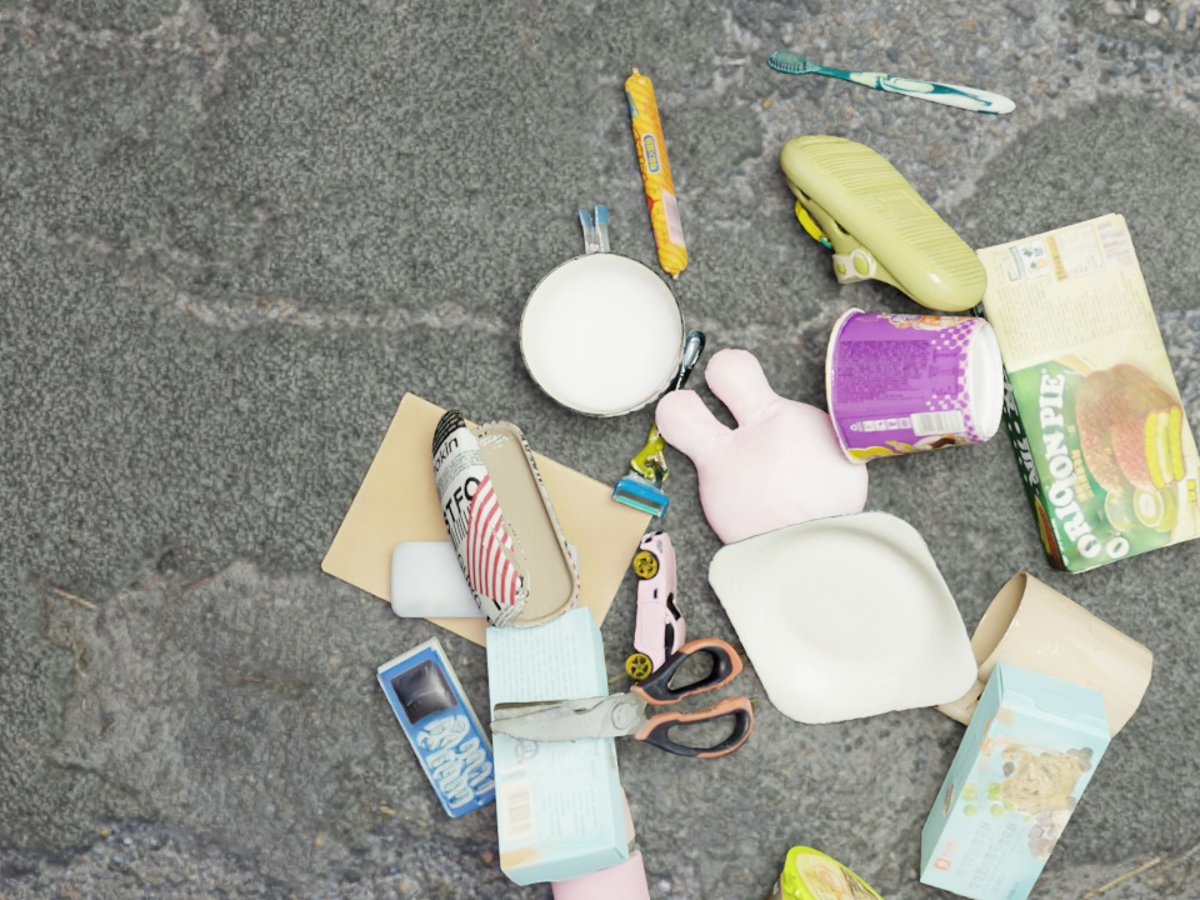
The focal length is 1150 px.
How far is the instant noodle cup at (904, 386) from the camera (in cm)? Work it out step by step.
Endpoints: (825, 387), (1004, 387)
Actual size ≈ 12.3 cm
Apparent size = 1004 - 825 = 179 px
Depth = focal length * actual size / apparent size = 1150 * 12.3 / 179 = 79.0 cm
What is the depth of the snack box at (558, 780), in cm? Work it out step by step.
Endpoints: (534, 626), (569, 879)
Actual size ≈ 17.3 cm
Apparent size = sqrt((569 - 534)^2 + (879 - 626)^2) = 255 px
Depth = focal length * actual size / apparent size = 1150 * 17.3 / 255 = 78.0 cm
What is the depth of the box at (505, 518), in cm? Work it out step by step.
Endpoints: (456, 411), (541, 624)
Actual size ≈ 16.2 cm
Apparent size = sqrt((541 - 456)^2 + (624 - 411)^2) = 229 px
Depth = focal length * actual size / apparent size = 1150 * 16.2 / 229 = 81.4 cm
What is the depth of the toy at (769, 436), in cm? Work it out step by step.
Endpoints: (717, 351), (840, 515)
Actual size ≈ 14.9 cm
Apparent size = sqrt((840 - 717)^2 + (515 - 351)^2) = 205 px
Depth = focal length * actual size / apparent size = 1150 * 14.9 / 205 = 83.6 cm
